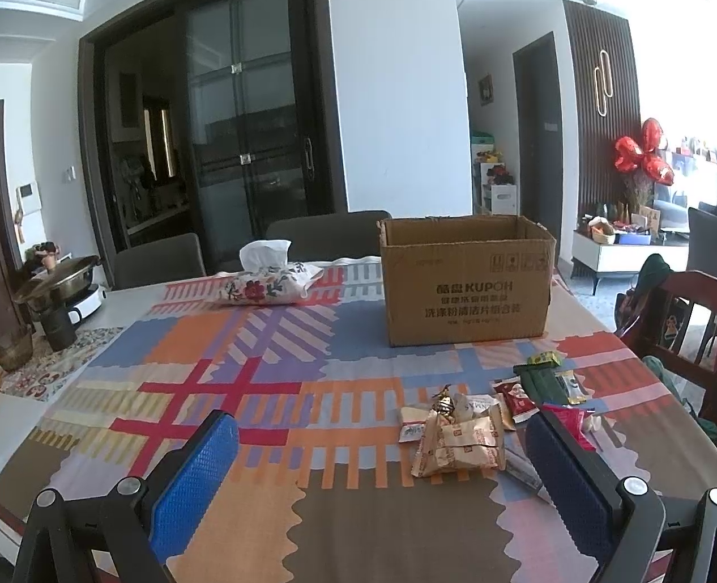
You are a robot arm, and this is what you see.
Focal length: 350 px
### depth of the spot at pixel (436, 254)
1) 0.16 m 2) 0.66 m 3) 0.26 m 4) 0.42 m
4

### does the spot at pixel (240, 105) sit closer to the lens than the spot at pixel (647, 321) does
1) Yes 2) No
2

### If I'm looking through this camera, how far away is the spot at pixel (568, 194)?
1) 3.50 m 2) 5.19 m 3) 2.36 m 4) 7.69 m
3

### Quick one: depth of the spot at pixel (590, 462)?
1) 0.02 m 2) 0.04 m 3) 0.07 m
3

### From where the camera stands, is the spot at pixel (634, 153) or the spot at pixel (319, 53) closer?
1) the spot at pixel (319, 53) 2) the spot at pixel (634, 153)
1

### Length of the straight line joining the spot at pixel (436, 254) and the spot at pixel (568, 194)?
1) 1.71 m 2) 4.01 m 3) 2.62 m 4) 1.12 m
3

